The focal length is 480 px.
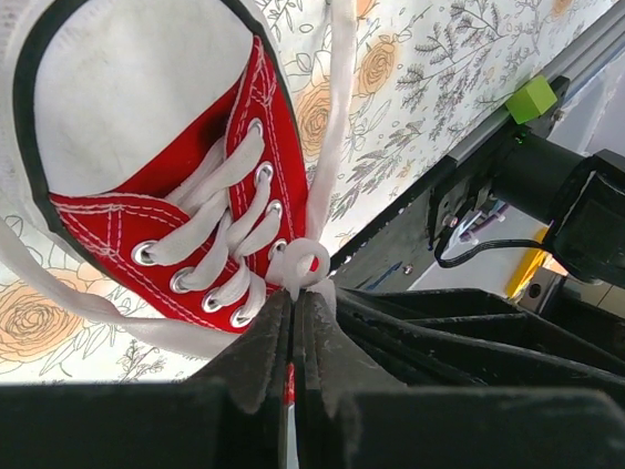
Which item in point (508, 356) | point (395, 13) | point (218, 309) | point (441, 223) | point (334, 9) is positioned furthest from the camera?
point (441, 223)

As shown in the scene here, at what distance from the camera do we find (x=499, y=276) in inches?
28.81

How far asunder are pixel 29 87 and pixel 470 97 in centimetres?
30.5

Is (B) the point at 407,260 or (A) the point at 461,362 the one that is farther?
(B) the point at 407,260

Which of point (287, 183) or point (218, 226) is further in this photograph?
point (287, 183)

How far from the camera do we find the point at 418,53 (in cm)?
26.1

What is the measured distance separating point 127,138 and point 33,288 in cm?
8.9

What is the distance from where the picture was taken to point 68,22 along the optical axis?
8.6 cm

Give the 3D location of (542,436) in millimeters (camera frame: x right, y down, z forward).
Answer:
(15, 13, 31)

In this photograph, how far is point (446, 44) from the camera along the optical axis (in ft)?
0.907

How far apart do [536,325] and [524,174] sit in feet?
0.886

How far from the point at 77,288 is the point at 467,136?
0.315 meters

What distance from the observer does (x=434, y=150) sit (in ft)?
1.115

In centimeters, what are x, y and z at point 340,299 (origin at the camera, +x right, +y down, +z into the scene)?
(0.9, 2.1, 15.4)

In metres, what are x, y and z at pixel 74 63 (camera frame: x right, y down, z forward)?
(-0.046, -0.033, 0.091)

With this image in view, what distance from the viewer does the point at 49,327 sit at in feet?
0.582

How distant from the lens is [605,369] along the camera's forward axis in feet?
0.452

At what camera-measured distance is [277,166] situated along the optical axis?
0.520 feet

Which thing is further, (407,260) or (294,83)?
(407,260)

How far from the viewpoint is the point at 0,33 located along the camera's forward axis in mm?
83

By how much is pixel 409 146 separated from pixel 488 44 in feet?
0.284

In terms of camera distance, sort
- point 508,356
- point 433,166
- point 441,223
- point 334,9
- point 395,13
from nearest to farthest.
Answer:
point 508,356
point 334,9
point 395,13
point 433,166
point 441,223

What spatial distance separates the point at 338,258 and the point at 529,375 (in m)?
0.200
